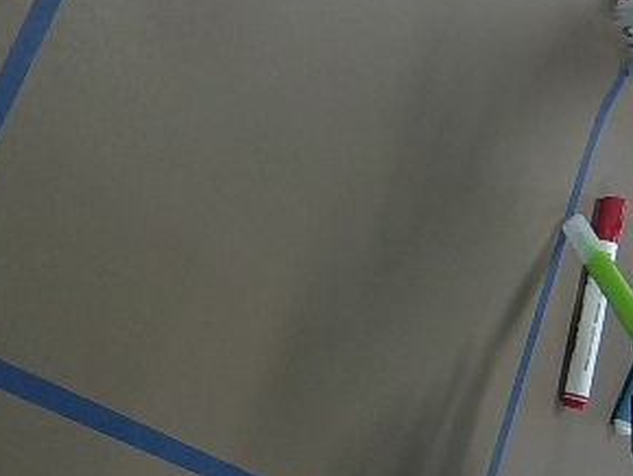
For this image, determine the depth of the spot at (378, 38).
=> The spot at (378, 38) sits about 20.6 inches away.
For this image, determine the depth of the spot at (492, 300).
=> The spot at (492, 300) sits about 24.4 inches away.
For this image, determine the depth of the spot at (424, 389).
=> The spot at (424, 389) sits about 22.7 inches away.
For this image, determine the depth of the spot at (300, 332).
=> The spot at (300, 332) sits about 19.5 inches away.
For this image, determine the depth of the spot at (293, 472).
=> The spot at (293, 472) sits about 19.7 inches away.
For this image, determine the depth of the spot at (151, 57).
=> The spot at (151, 57) sits about 16.3 inches away.
